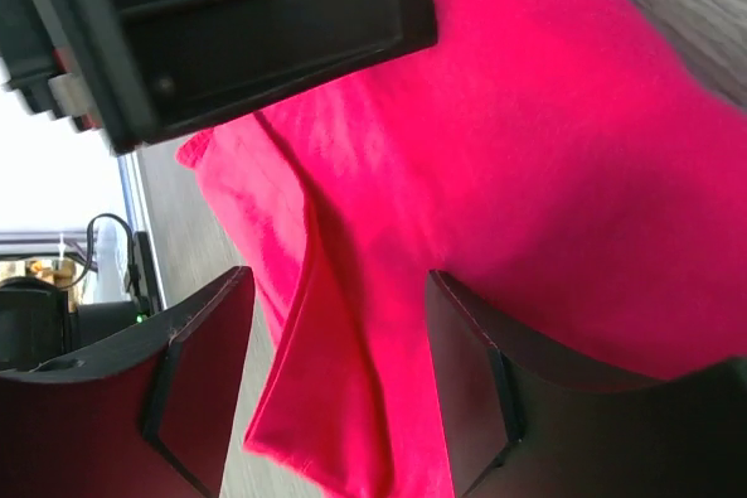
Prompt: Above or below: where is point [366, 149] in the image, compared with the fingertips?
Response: above

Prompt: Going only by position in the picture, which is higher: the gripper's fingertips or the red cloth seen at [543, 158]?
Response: the red cloth seen at [543, 158]

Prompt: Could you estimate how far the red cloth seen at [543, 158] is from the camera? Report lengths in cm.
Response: 11.6cm

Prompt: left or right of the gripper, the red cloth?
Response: right

